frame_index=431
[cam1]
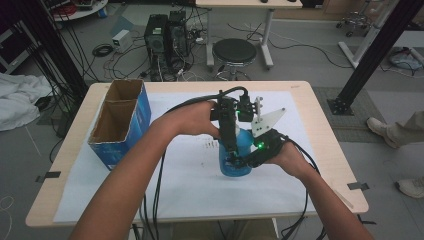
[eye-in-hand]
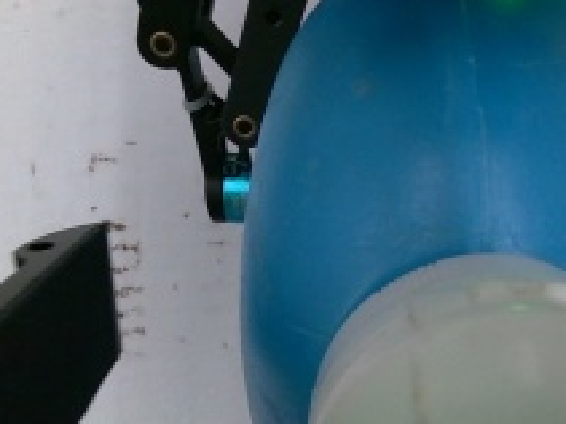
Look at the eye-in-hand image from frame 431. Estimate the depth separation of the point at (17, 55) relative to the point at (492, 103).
The gap is 23 cm.
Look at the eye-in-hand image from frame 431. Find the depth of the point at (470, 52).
That's 7 cm.
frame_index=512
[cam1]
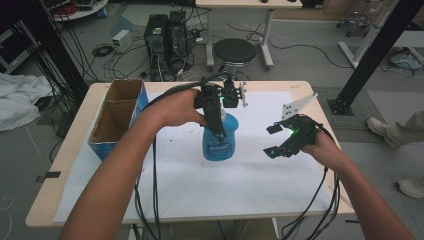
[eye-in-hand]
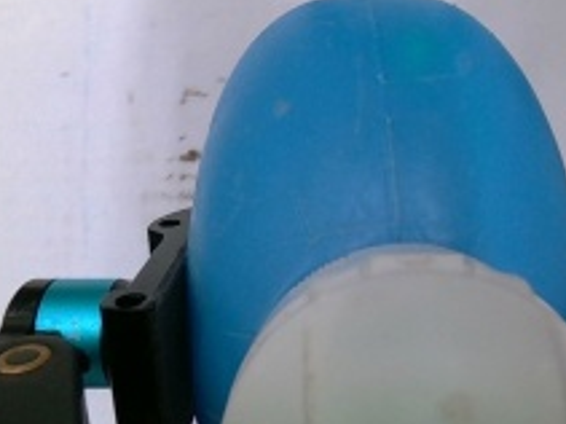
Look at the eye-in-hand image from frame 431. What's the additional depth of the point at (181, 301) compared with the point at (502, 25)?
Roughly 23 cm.
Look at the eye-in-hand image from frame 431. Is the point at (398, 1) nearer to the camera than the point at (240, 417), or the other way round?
The point at (398, 1) is nearer the lens.
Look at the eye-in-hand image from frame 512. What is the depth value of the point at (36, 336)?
Estimated at 8 cm.
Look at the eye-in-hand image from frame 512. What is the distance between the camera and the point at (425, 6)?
11 cm from the camera.
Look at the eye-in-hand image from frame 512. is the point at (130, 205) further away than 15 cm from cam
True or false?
True.
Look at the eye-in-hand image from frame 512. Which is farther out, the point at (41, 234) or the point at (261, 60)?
The point at (41, 234) is further away.
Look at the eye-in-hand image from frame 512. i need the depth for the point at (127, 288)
It's about 9 cm away.
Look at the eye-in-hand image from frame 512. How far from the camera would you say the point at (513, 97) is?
That's 9 cm.
